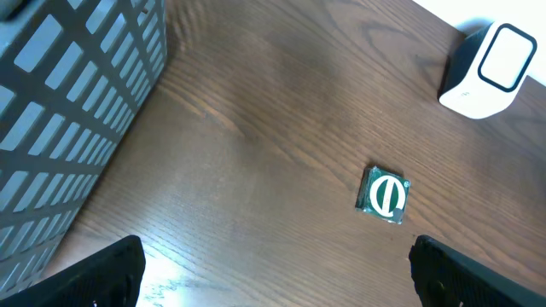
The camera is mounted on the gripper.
Estimate how far from the lens the point at <310, 81> is. Roughly is fine.

41 cm

Depth-wise, which is further back, the point at <80, 16> or the point at <403, 51>?

the point at <403, 51>

Which has more distance from the camera: the point at <265, 33> or the point at <447, 26>?

the point at <447, 26>

Give me the range from the camera to the point at <78, 81>. Roughly is fine.

16 cm

Please determine how far apart the point at <310, 81> and the point at <403, 51> are. Roughly is fine.

17 cm

Say the depth of the point at <276, 26>. Roughly is fine.

41 cm

